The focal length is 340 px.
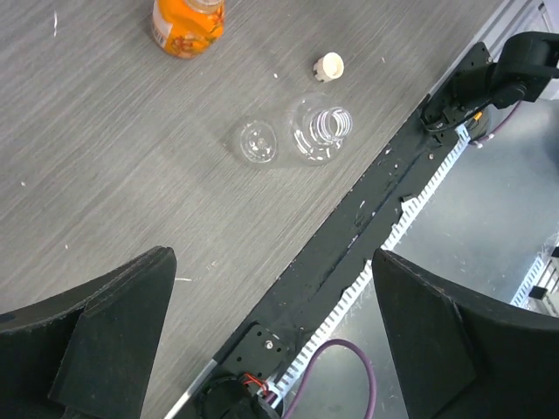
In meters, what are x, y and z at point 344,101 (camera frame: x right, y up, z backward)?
(0.092, 0.157, -0.490)

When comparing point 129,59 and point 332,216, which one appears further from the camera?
point 332,216

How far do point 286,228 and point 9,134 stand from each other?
0.32 m

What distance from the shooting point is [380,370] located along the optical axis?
0.56m

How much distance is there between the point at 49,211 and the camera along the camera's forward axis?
1.126 feet

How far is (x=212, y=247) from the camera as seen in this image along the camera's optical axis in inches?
16.57

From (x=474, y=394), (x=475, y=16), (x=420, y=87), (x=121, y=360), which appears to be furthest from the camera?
(x=475, y=16)

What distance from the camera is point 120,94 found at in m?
0.36

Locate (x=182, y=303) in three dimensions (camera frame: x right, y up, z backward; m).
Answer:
(-0.116, -0.110, -0.409)

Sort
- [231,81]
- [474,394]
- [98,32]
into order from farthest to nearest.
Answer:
[231,81] → [98,32] → [474,394]

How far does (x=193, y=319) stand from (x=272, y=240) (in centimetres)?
13.9

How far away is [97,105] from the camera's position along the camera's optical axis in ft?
1.16

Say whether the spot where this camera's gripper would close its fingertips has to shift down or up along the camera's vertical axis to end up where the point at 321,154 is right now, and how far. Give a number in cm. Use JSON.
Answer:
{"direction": "up", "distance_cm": 7.0}

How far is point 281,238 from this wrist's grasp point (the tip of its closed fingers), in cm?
31.3

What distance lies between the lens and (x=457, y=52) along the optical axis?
0.58m

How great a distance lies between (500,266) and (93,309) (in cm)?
77.8

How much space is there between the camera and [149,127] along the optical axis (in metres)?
0.38

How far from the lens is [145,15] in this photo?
36.8 cm

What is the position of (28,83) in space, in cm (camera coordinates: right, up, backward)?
(-24.3, 12.4, -32.8)

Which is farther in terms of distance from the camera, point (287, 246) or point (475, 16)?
point (475, 16)

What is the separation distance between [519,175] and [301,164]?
0.59m

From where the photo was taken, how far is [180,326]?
410mm

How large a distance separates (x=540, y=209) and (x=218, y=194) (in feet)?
2.33

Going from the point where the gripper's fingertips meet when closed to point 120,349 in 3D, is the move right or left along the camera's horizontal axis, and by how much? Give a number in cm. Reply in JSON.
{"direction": "left", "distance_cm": 4.3}

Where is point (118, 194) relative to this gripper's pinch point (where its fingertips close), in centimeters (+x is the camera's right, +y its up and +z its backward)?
(-17.2, 3.7, -22.1)

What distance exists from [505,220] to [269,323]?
0.53m

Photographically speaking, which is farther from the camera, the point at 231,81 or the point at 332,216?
the point at 332,216
